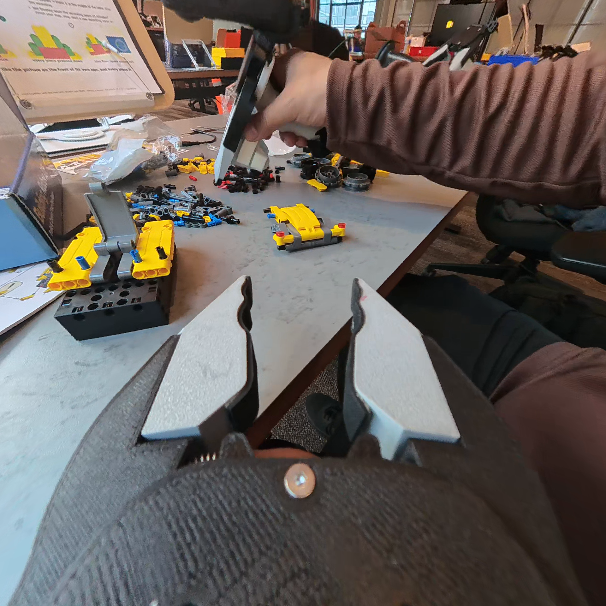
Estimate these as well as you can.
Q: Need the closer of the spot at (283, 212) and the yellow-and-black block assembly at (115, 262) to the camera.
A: The yellow-and-black block assembly at (115, 262).
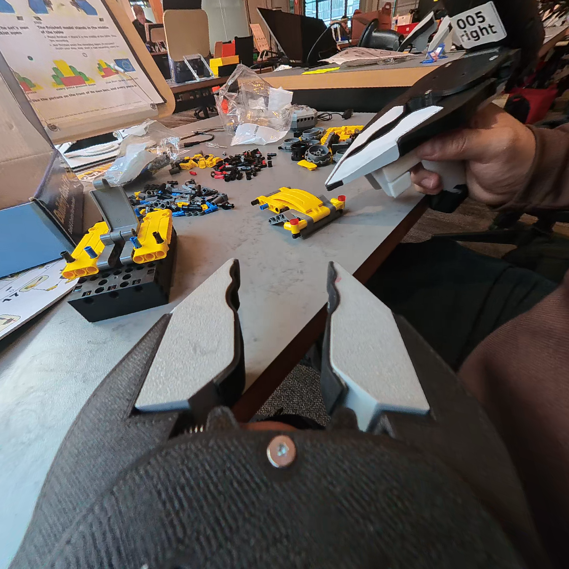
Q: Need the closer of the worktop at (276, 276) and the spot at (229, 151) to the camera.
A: The worktop at (276, 276).
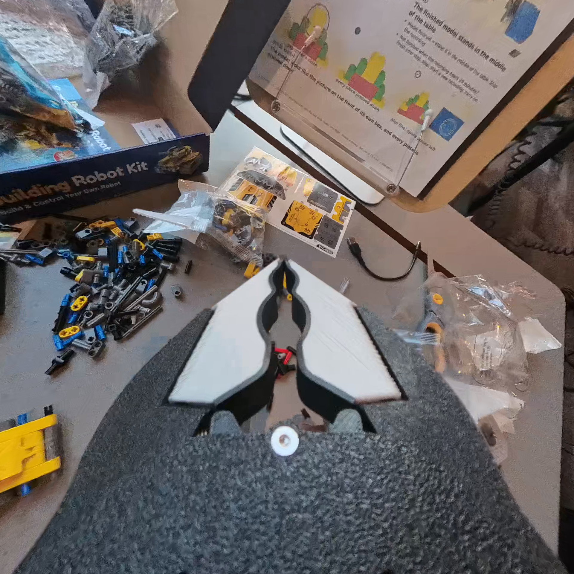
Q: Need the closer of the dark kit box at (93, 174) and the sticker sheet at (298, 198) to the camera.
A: The dark kit box.
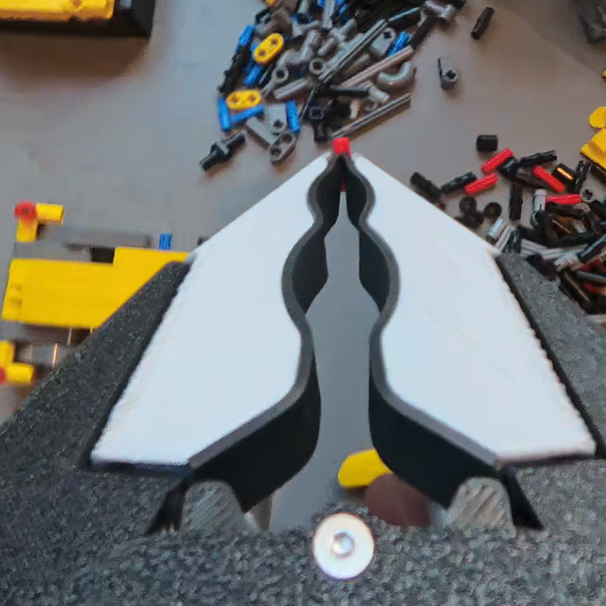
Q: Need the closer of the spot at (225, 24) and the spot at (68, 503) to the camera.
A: The spot at (68, 503).
